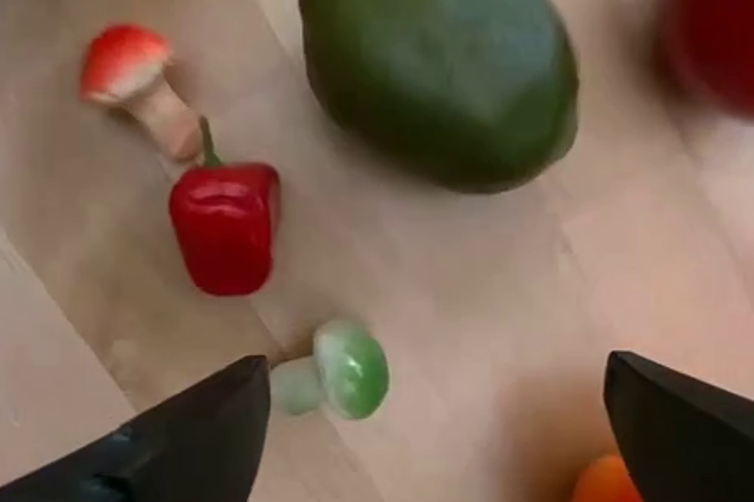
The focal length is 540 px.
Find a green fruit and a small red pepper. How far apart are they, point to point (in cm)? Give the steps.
Green fruit: at (441, 69), depth ~ 12.0 cm
Small red pepper: at (226, 194), depth ~ 13.7 cm
Offset across the image ~ 5.8 cm
Depth offset = 13.7 - 12.0 = 1.7 cm
Straight-line distance = sqrt(offset across the image**2 + depth offset**2) = sqrt(5.8**2 + 1.7**2) = 6.0 cm
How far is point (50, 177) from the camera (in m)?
0.155
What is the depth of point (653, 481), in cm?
9.0
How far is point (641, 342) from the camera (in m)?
0.184
